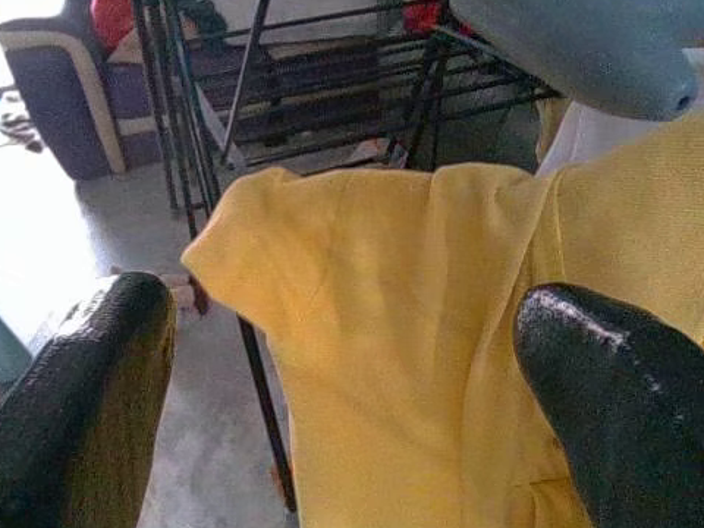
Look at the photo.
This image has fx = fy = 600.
The spot at (x=248, y=500) is at a depth of ninety-four centimetres.
The range from the camera to the spot at (x=123, y=385) is seven centimetres.
The spot at (x=581, y=44) and the spot at (x=616, y=515) sit about eleven centimetres from each other.
The vector from the spot at (x=248, y=500) to the spot at (x=123, y=385) has a length of ninety-five centimetres.
When the spot at (x=232, y=518) and the spot at (x=581, y=44) are compared by camera distance, the farther is the spot at (x=232, y=518).
The camera sees the spot at (x=562, y=2) at a depth of fifteen centimetres.
